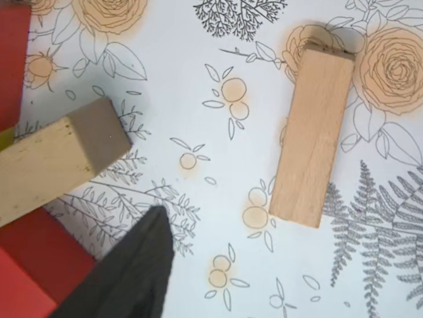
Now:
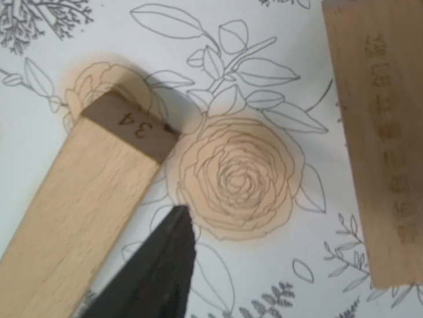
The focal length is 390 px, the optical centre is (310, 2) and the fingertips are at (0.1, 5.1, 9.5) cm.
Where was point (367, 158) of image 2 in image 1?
out of view
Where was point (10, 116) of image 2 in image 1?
[254, 81]
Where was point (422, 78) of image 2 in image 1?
out of view
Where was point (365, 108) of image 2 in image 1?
out of view
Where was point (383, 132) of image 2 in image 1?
out of view
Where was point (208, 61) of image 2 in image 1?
[358, 2]
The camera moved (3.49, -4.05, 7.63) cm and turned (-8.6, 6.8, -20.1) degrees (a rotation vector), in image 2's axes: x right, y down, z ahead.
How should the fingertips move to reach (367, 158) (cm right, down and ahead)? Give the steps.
Same point in image 1: out of view, so can't triangulate
Estimated depth ≈ 10.5 cm
Right of the camera ≈ 1.5 cm
Down from the camera ≈ 3.9 cm
Offset = (right, down, depth) - fingertips = (1.5, 3.9, 10.5) - (0.1, 5.1, 9.5) = (1.4, -1.2, 1.0) cm
Would closing now pinch that exact spot? maybe
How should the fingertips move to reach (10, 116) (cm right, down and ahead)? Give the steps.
Same point in image 1: (254, 81)
Lens distortion: small
Without the rotation = (254, 81) rotated by (8.6, -6.8, 20.1) degrees = (194, -8)
Parallax in x = 194 - 10 = 184 px
Pixels from centre = 194 - 310 = -116 px
Depth = (focal length × move right - pixels from centre × move ahead) / parallax = (390 × 3.49 - (-116) × 7.63) / 184 = (1361.1 - (-885.08)) / 184 = 2246.18 / 184 = 12.2 cm
Right of the camera ≈ -9.5 cm
Down from the camera ≈ 3.3 cm
Offset = (right, down, depth) - fingertips = (-9.5, 3.3, 12.2) - (0.1, 5.1, 9.5) = (-9.6, -1.8, 2.7) cm
Would closing now pinch that exact spot? no
